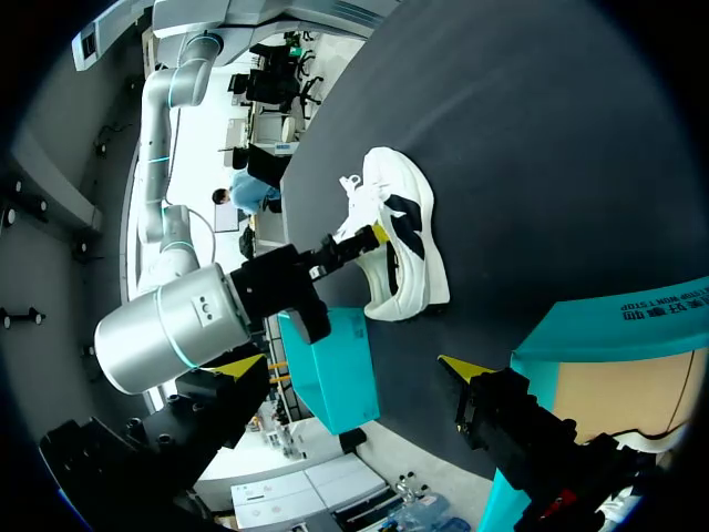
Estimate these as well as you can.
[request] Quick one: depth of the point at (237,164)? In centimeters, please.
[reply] roughly 177.4 centimeters
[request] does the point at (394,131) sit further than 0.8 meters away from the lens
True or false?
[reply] false
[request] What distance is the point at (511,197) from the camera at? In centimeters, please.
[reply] roughly 22.0 centimeters
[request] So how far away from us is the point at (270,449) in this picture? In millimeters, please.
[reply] roughly 2581 millimeters
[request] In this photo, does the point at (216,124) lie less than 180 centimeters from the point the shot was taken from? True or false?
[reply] false
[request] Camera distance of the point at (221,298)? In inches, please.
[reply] roughly 7.6 inches
